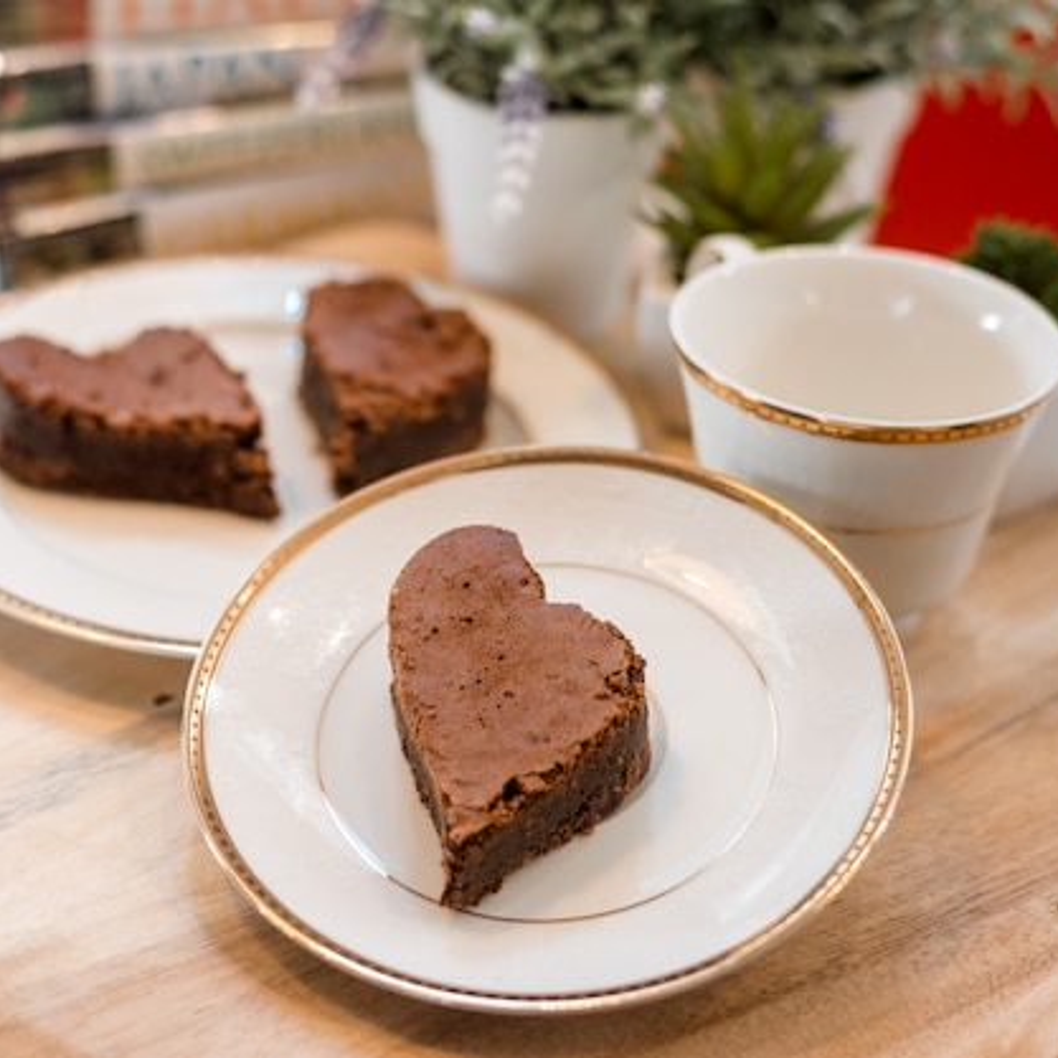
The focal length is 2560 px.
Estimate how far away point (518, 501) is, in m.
0.604
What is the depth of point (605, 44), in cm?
70.1
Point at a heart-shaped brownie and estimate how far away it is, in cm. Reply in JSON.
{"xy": [506, 709], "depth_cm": 54.3}
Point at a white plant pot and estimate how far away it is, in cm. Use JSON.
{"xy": [551, 216], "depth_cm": 73.6}
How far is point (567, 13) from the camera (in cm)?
70.0
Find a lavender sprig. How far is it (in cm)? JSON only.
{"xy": [518, 138], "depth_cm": 68.3}
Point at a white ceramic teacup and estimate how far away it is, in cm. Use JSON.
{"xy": [868, 394], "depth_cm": 64.4}
